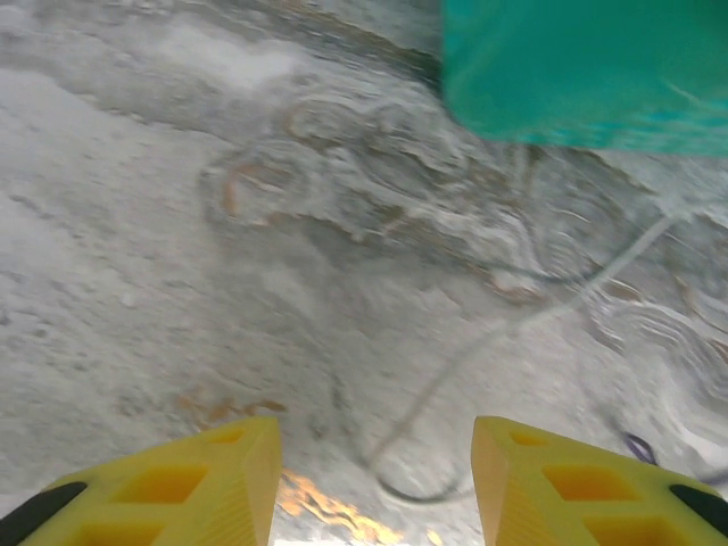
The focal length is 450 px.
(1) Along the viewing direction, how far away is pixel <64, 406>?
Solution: The camera sees pixel <64, 406> at a depth of 4.2 in.
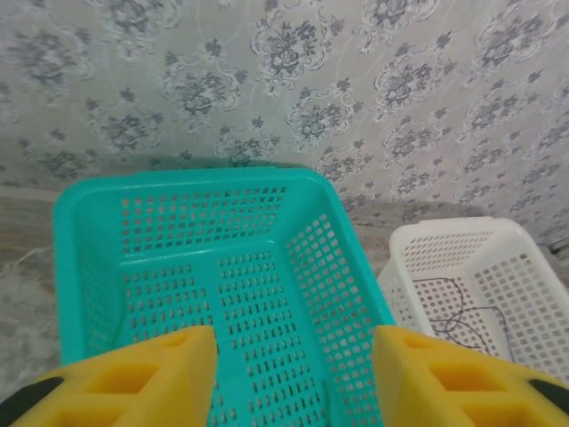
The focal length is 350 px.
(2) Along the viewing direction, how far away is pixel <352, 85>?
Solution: The camera sees pixel <352, 85> at a depth of 12.3 in.
